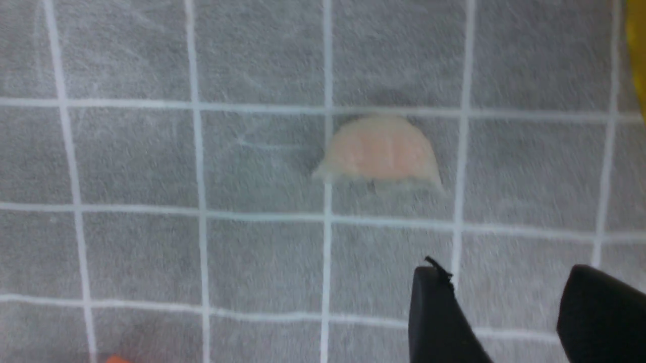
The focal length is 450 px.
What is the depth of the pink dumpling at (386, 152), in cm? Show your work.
Real size: about 3.9 cm
Edges: (324, 151), (434, 154)
Size in pixels = sqrt((434 - 324)^2 + (154 - 151)^2) = 110 px
Distance from the camera = focal length * real size / size in pixels = 450 * 3.9 / 110 = 16.0 cm
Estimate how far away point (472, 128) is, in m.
0.159
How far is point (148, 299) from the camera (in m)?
0.176
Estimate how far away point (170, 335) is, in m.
0.178
